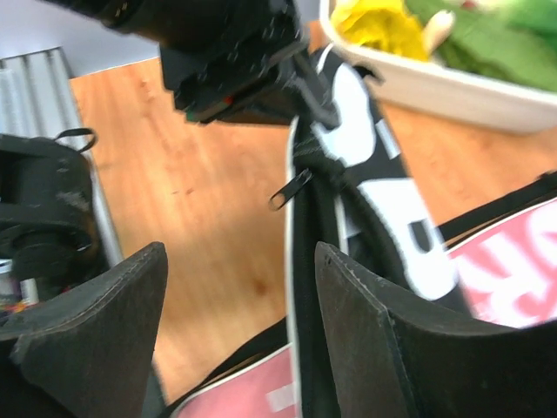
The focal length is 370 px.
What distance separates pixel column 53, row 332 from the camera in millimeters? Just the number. 62
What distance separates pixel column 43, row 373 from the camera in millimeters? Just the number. 57
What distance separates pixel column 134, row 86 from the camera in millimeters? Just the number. 466
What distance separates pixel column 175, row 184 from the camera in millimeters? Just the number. 407
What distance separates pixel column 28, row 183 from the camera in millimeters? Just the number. 230
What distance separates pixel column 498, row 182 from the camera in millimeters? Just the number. 471
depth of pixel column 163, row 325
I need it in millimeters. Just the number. 336
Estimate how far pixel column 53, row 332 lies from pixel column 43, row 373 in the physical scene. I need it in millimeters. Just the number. 7
